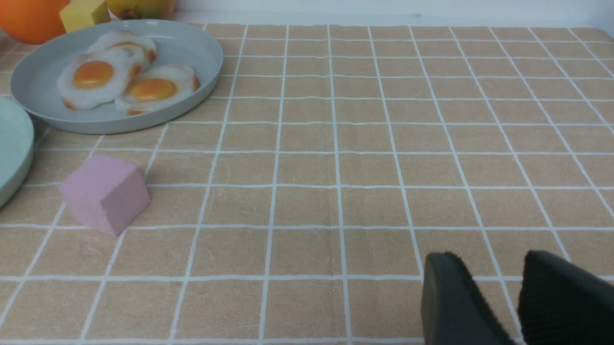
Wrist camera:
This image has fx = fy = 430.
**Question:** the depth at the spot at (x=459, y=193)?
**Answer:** About 12.5 in.

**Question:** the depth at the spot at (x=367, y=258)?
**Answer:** About 10.8 in.

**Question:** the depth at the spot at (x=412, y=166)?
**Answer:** About 13.3 in.

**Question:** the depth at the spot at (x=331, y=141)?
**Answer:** About 14.1 in.

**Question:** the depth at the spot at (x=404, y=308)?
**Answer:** About 9.8 in.

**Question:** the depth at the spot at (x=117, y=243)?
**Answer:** About 11.0 in.

